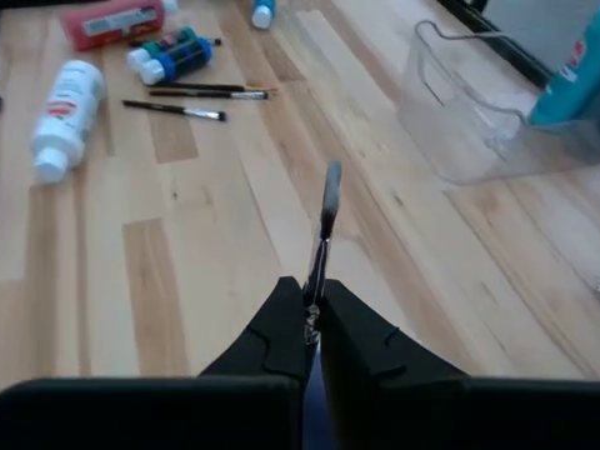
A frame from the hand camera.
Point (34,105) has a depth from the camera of 47.3 centimeters.
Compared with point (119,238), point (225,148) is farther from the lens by 8.9 centimeters.
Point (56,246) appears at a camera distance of 36.0 centimeters.
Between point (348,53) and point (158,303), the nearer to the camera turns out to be point (158,303).
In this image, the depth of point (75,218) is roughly 38.2 centimeters.
